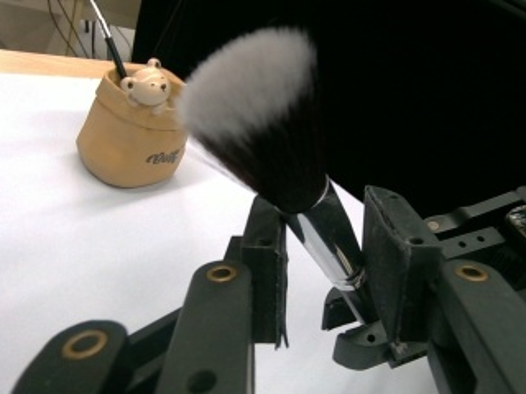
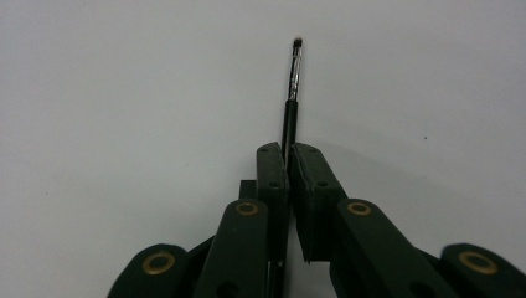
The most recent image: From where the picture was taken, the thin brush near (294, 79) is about 12.9 centimetres away.
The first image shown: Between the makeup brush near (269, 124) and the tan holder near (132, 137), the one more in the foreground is the makeup brush.
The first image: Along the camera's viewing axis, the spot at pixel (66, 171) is 29.0 centimetres out.
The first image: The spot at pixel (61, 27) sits 134.6 centimetres from the camera.
